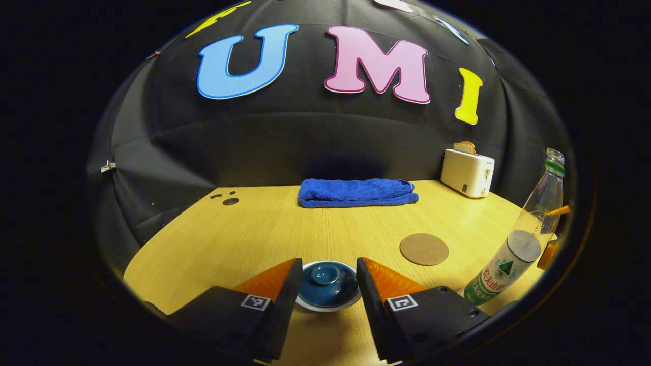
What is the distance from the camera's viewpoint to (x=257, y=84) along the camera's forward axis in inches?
13.44

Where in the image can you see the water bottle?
(524, 239)

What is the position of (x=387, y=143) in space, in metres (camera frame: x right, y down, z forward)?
(0.191, -0.163, 0.504)

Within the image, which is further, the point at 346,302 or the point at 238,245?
the point at 238,245

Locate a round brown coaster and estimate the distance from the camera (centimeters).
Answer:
(424, 249), 23.9 centimeters

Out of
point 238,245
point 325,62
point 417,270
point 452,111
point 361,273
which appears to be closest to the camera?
point 361,273

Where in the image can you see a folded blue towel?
(356, 192)

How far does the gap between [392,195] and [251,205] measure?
41.2 cm

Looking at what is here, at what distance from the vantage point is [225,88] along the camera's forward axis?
1.043 feet

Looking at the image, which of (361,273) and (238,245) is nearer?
(361,273)

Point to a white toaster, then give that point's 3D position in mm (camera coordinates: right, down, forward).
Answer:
(468, 173), at (471, -52, 406)

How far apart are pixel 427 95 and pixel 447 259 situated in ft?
1.760

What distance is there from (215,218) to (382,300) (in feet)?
1.461

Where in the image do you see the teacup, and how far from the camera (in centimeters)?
(328, 287), 13.0 centimeters

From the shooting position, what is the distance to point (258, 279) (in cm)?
9.3

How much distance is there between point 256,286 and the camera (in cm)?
8.3

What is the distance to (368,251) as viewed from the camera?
259 mm

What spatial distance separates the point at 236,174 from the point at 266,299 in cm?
56.7

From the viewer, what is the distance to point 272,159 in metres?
0.509

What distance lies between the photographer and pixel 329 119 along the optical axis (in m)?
0.445

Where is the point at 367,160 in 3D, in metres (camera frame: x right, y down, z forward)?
(0.130, -0.100, 0.539)

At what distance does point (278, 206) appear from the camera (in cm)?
44.3

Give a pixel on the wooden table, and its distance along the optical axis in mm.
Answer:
(264,229), 333 mm
